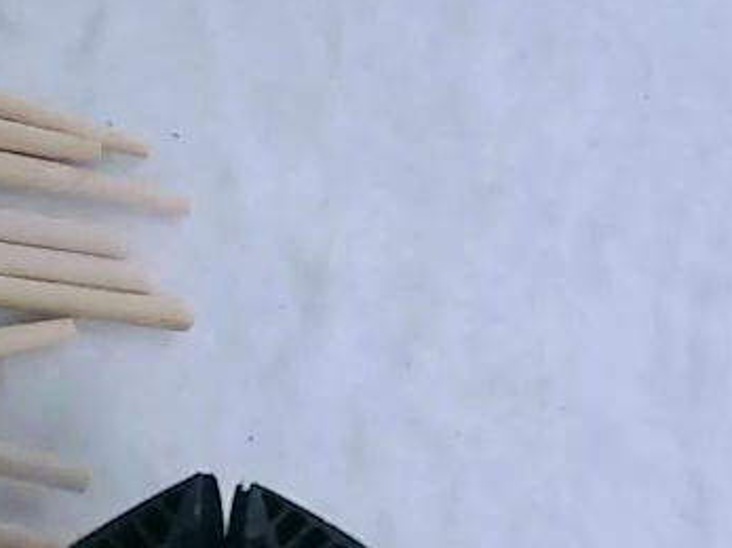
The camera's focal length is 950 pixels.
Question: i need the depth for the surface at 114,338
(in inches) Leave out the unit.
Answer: 6.3

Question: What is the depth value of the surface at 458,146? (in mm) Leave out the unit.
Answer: 201

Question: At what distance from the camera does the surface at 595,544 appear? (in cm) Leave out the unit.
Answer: 18.4

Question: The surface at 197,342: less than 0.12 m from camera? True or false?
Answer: false

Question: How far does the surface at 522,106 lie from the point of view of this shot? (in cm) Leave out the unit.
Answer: 21.1

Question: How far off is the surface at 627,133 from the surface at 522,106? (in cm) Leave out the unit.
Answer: 2.7

